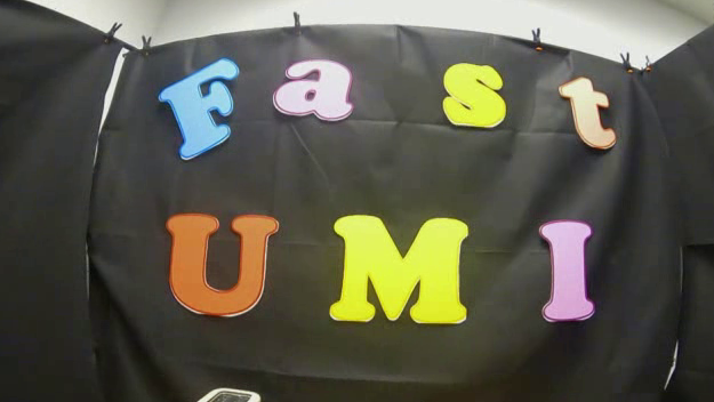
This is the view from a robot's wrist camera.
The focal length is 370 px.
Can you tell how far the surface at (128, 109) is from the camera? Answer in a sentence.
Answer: Its depth is about 959 millimeters.
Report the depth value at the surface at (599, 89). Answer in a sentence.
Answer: It's 920 millimeters away.
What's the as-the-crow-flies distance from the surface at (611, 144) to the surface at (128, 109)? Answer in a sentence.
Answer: The distance is about 1462 millimeters.
